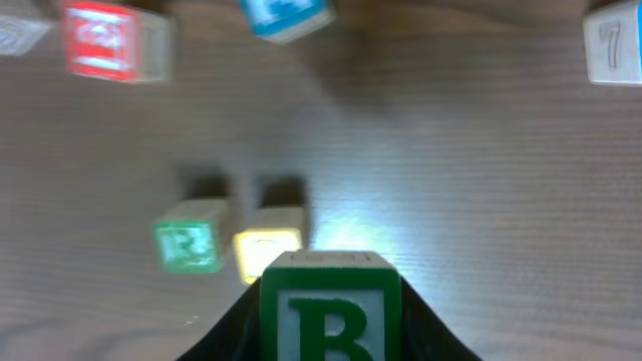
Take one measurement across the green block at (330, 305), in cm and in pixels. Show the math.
True size ≈ 3.0 cm
Opposite edges: (260, 305), (401, 305)
Size in the image = 401 - 260 = 141 px
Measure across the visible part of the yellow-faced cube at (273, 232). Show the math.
True size ≈ 4.2 cm
Opposite edges: (237, 259), (304, 211)
Size in the image = sqrt((304 - 237)^2 + (259 - 211)^2) = 82 px
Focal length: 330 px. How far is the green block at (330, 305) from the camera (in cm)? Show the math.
Depth = focal length * true size / size in the image = 330 * 3.0 / 141 = 7.0 cm
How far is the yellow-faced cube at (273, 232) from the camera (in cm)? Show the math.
Depth = focal length * true size / size in the image = 330 * 4.2 / 82 = 16.9 cm
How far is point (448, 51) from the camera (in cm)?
15.1
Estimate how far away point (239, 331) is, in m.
0.067
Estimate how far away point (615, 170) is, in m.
0.159
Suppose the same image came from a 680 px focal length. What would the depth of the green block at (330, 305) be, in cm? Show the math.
Depth = focal length * true size / size in the image = 680 * 3.0 / 141 = 14.5 cm
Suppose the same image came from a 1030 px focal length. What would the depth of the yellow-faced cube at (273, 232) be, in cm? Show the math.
Depth = focal length * true size / size in the image = 1030 * 4.2 / 82 = 52.8 cm
